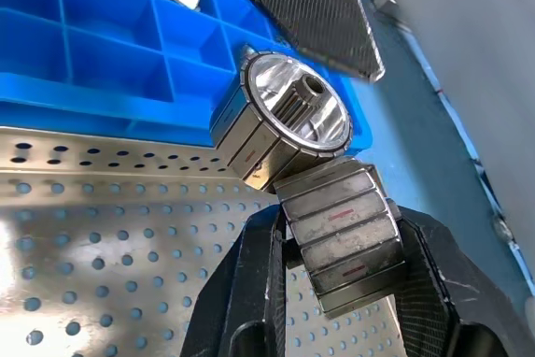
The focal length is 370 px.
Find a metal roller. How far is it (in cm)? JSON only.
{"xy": [283, 103], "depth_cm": 9.9}
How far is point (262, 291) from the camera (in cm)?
6.5
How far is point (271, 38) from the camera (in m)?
0.331
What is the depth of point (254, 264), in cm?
7.0
